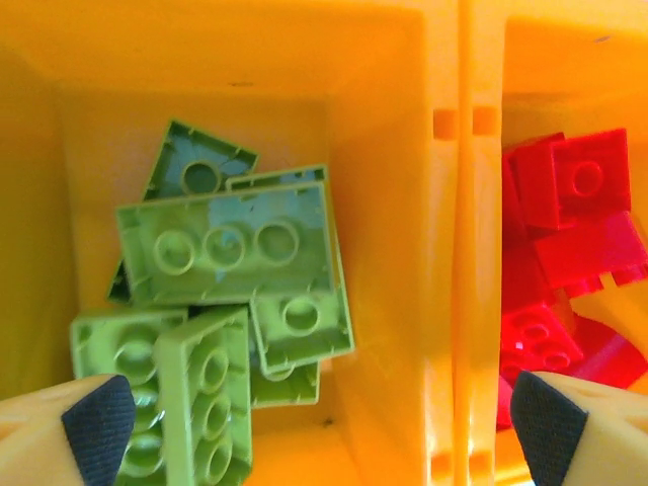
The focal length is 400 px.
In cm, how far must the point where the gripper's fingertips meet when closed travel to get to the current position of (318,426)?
9.4

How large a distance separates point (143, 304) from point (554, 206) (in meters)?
0.147

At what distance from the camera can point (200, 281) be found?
0.121 meters

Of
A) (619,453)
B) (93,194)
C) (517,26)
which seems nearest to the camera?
(619,453)

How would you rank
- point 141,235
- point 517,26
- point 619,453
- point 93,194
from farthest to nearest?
point 93,194 → point 141,235 → point 517,26 → point 619,453

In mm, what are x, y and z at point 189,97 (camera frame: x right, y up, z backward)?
(-48, 54, -147)

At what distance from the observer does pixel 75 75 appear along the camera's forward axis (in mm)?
131

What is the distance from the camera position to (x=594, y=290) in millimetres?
149

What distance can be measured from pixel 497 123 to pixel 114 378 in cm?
10.8

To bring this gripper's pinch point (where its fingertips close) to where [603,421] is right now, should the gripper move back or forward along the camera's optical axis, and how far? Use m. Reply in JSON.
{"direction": "back", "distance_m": 0.027}

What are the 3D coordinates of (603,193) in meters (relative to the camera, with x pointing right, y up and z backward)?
(0.108, 0.019, -0.148)

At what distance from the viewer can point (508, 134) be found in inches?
7.27

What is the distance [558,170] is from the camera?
147 mm

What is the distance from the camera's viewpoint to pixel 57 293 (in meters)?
0.135

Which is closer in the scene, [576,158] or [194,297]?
[194,297]

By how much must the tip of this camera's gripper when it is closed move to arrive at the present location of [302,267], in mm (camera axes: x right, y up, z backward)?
(-6, 28, -30)

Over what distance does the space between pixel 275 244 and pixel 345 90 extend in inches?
2.61

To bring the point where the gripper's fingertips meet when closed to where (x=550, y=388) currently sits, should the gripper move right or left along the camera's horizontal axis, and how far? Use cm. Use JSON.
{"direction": "right", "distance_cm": 4.6}

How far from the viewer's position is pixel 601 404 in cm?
7.1

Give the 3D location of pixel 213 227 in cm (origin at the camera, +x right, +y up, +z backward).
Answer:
(-3.1, 0.5, -11.8)

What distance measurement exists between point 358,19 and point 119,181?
10.2 centimetres

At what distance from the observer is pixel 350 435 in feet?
0.542

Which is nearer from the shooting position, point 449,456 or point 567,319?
point 449,456

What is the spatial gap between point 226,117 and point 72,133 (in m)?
0.055

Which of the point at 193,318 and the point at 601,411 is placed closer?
the point at 601,411

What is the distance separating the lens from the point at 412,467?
11.9cm

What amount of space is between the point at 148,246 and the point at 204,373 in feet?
0.139
